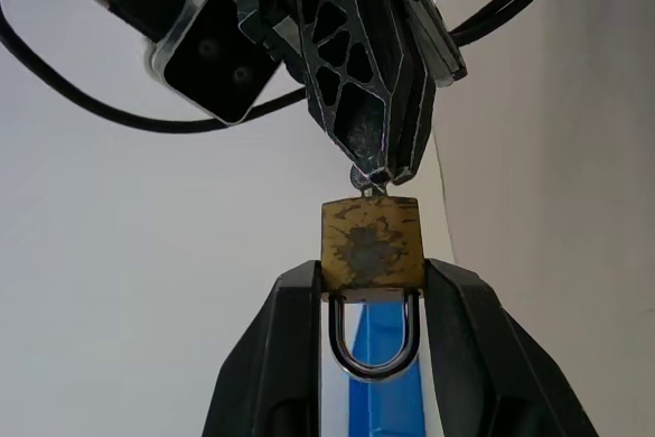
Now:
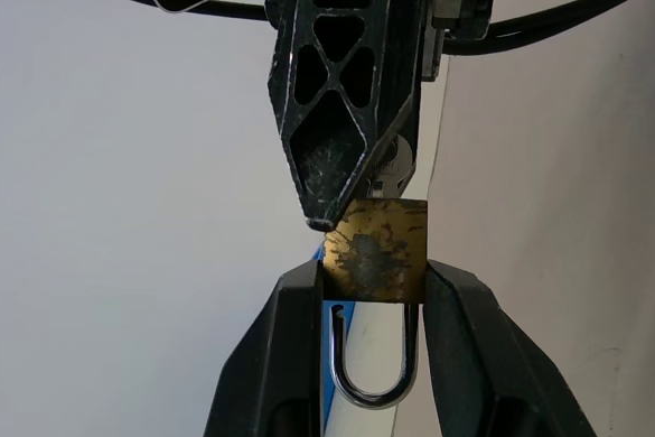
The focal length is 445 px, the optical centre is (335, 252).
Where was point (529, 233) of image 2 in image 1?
[537, 222]
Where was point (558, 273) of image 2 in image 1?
[573, 251]
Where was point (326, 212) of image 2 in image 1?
moved
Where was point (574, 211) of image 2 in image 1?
[568, 188]
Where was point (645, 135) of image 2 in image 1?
[601, 100]
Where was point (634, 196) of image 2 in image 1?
[611, 158]
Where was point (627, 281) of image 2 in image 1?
[633, 239]
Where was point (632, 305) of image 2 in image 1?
[645, 259]
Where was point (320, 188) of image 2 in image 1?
moved
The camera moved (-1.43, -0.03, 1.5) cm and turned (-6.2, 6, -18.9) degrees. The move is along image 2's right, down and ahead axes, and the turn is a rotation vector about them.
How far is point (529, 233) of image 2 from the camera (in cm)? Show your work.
In image 1: (537, 222)
Lens distortion: small
Without the rotation = (537, 222) rotated by (6.2, -6, 18.9) degrees = (491, 234)
Parallax in x = 491 - 529 = -38 px
Pixels from centre = 491 - 335 = 156 px
Depth = (focal length × move right - pixels from centre × move ahead) / parallax = (445 × (-1.43) - 156 × 1.5) / (-38) = (-636.35 - 234) / (-38) = -870.35 / (-38) = 22.9 cm
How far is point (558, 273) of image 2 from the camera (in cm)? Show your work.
In image 1: (573, 251)
Lens distortion: small
Without the rotation = (573, 251) rotated by (6.2, -6, 18.9) degrees = (512, 271)
Parallax in x = 512 - 558 = -46 px
Pixels from centre = 512 - 335 = 177 px
Depth = (focal length × move right - pixels from centre × move ahead) / parallax = (445 × (-1.43) - 177 × 1.5) / (-46) = (-636.35 - 265.5) / (-46) = -901.85 / (-46) = 19.6 cm
